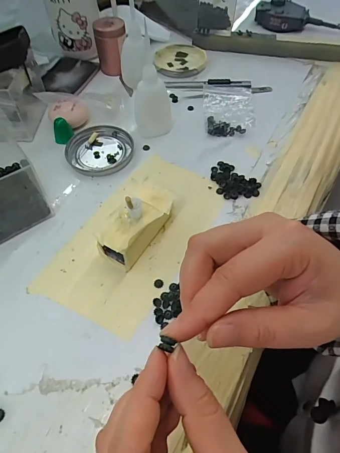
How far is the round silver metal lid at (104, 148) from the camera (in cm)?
38.1
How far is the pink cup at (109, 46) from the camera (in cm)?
46.3
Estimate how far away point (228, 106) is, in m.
0.416
